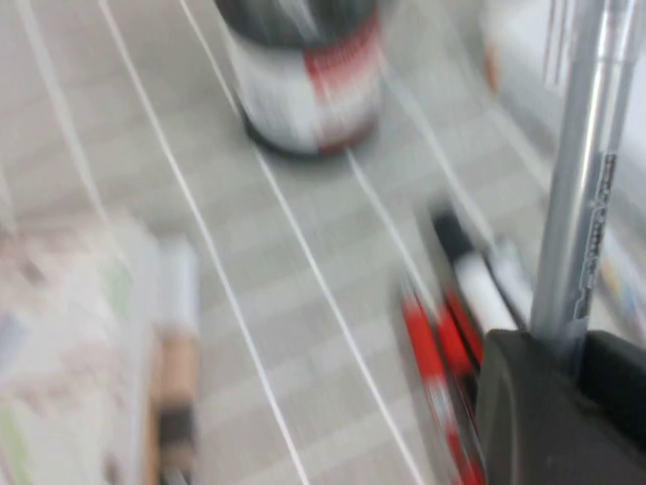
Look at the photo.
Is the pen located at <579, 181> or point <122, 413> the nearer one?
The pen located at <579, 181>

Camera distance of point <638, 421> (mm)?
Roughly 88mm

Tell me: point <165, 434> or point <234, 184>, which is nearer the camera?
Point <165, 434>

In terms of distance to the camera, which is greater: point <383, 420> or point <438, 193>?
Point <438, 193>

